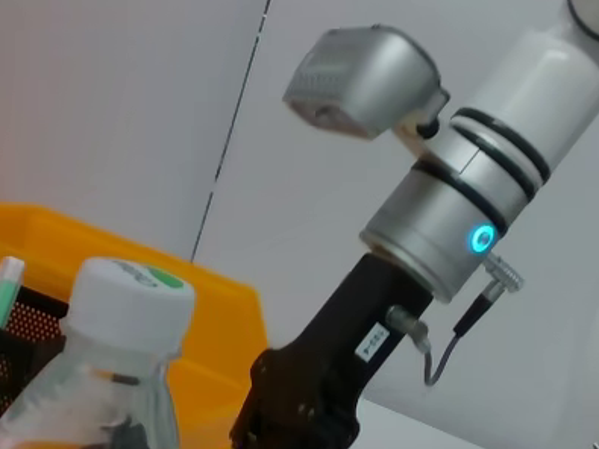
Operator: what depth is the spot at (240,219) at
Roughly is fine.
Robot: Approx. 94cm.
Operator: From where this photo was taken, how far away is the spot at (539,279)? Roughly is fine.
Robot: Approx. 85cm.
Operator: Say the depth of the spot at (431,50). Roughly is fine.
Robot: Approx. 87cm.
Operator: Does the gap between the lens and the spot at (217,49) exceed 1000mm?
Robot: No.
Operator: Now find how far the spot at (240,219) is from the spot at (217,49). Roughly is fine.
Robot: Approx. 17cm.
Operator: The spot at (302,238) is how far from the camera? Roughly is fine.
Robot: Approx. 92cm.
